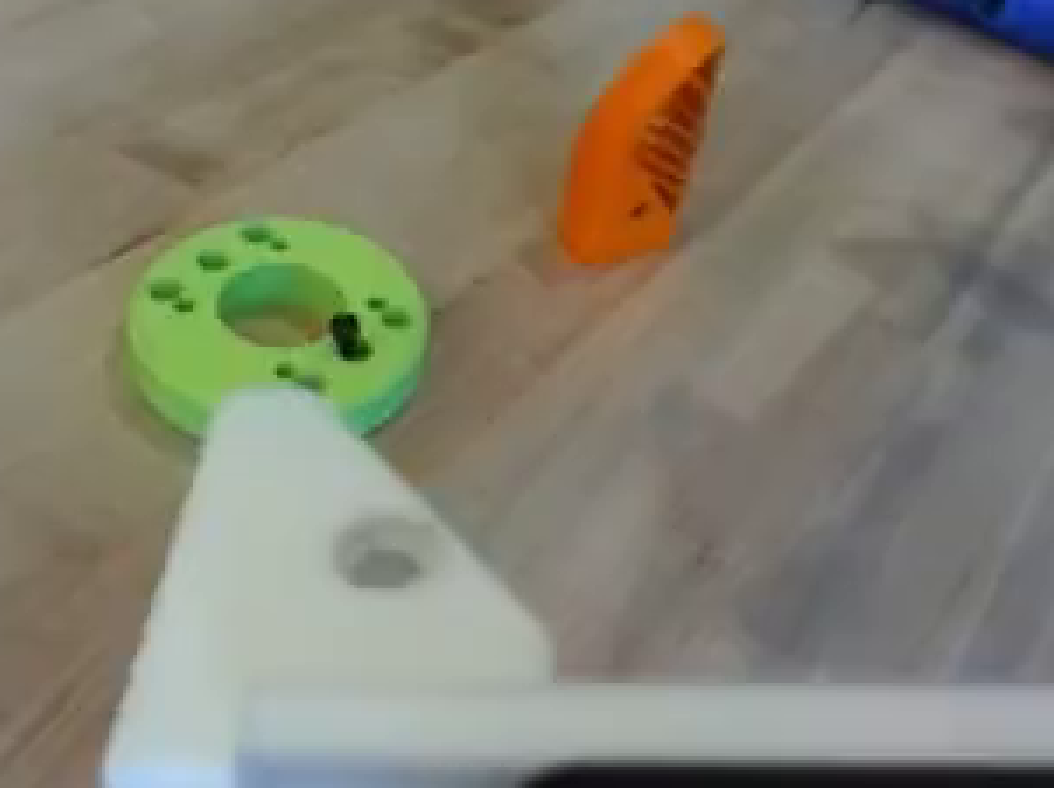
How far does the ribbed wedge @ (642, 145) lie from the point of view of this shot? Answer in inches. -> 16.8in from the camera.
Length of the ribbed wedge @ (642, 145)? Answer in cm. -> I make the ribbed wedge @ (642, 145) about 9.0cm.
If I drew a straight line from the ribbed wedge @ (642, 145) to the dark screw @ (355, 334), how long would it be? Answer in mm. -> About 118mm.
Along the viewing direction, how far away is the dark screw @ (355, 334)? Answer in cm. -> Roughly 37.6cm.
